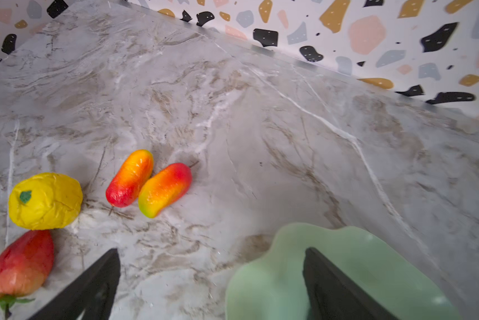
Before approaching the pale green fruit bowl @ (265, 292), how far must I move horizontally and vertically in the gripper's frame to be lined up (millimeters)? 59 mm right, then 133 mm down
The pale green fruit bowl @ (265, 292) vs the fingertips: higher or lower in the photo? lower
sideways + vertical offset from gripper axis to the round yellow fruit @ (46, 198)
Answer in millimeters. 192 mm left, then 58 mm down
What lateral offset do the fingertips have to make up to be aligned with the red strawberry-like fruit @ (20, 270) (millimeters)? 207 mm left
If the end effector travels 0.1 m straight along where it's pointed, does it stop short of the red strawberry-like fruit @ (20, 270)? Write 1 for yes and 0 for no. 0
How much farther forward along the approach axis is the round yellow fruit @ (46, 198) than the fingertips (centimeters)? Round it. about 11 cm
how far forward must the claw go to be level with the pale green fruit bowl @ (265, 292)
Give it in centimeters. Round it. about 5 cm
